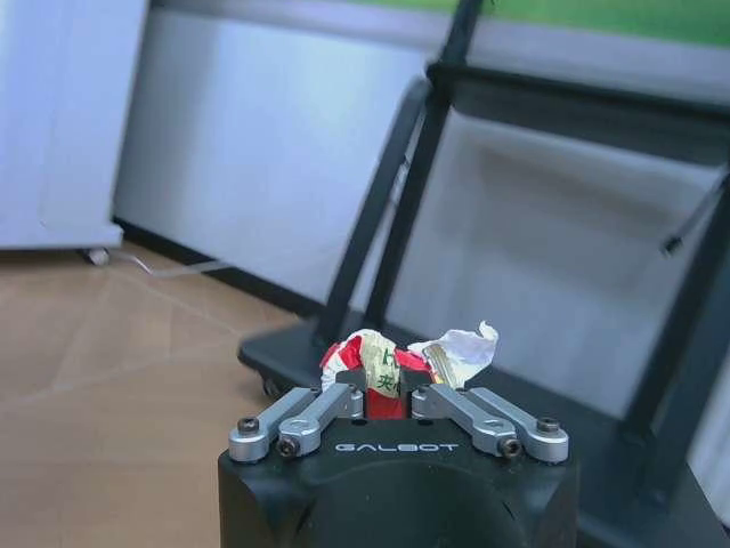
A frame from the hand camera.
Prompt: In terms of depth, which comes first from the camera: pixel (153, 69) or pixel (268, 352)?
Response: Pixel (268, 352), it seems.

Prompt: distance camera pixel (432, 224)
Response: Roughly 1020 millimetres from the viewpoint.

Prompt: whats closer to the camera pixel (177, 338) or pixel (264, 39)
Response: pixel (177, 338)

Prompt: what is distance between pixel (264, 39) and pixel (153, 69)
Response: It's about 394 millimetres.

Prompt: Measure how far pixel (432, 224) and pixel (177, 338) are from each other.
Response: About 591 millimetres, straight-line.

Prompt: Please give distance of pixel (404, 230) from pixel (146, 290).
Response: Around 616 millimetres.

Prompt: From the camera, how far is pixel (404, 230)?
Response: 919 millimetres or so.

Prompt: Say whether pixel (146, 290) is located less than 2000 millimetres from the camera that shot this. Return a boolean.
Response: True

